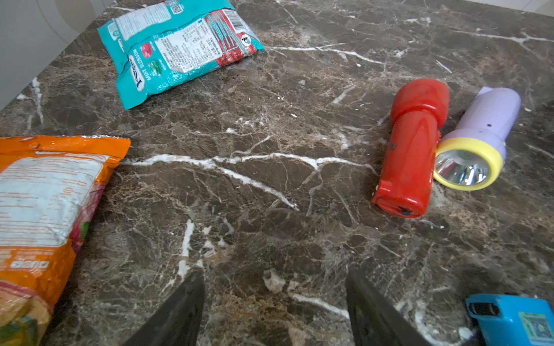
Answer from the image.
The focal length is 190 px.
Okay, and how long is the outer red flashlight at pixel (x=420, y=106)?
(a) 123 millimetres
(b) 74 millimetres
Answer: (a) 123 millimetres
